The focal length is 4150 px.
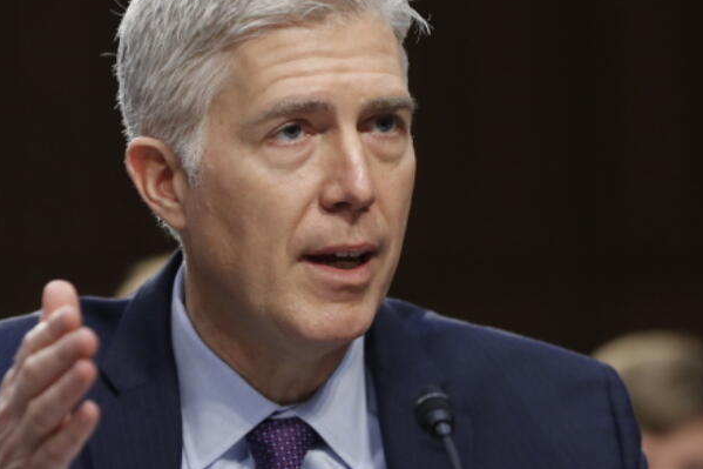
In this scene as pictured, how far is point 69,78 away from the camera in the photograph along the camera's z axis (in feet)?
59.7

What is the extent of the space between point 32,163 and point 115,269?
23.2 inches

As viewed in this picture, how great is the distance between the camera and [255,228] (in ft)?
16.4

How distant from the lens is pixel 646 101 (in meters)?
18.4

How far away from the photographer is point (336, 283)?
492 cm

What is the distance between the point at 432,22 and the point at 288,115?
525 inches

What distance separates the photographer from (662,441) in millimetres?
9452

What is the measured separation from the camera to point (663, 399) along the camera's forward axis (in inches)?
371

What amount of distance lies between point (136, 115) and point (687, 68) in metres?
13.4

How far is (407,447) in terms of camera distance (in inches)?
197

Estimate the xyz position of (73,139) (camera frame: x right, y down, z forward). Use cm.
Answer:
(-121, -41, 1809)

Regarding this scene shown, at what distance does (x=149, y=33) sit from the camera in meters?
5.15

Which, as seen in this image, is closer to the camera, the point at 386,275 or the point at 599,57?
the point at 386,275

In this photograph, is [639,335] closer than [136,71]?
No

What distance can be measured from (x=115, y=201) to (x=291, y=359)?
13.0 m

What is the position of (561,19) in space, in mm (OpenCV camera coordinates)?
(938, -959, 18557)

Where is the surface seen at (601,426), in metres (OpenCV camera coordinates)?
(0.32, 0.24, 5.27)

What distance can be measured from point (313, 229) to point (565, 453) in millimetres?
476

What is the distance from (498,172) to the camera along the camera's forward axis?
60.6ft

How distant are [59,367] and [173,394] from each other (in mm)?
1455
